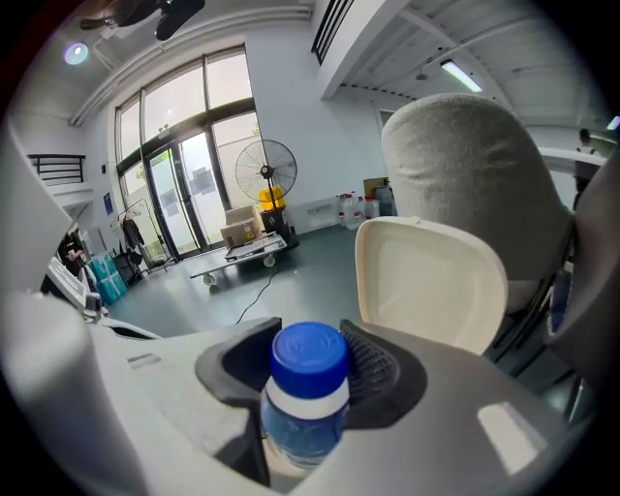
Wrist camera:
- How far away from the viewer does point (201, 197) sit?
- 2.40 metres
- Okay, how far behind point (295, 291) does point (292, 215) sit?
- 1.39 metres
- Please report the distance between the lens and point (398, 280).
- 0.17 metres
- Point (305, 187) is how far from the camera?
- 2.46 metres
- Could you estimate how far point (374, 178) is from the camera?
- 2.71 metres
